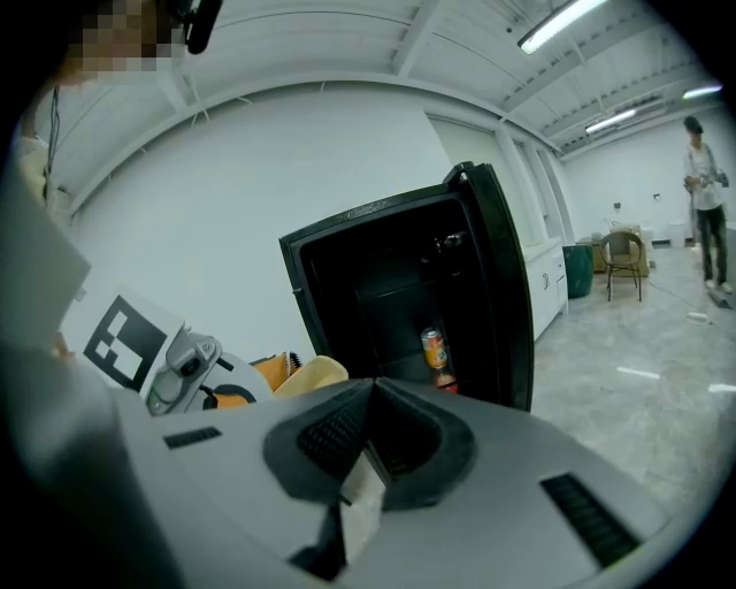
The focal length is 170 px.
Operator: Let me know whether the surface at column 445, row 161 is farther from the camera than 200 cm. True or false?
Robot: false
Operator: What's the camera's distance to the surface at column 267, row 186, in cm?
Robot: approximately 84.3 cm
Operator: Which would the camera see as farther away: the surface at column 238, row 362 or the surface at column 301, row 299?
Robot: the surface at column 301, row 299
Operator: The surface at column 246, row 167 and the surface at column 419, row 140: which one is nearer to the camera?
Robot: the surface at column 246, row 167
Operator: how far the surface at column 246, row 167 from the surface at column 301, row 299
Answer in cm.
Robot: approximately 115.6 cm
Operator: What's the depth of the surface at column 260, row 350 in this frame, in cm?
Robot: approximately 90.3 cm
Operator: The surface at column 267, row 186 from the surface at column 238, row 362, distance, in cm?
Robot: approximately 111.1 cm
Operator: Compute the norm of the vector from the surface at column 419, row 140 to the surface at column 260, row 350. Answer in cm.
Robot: approximately 193.2 cm
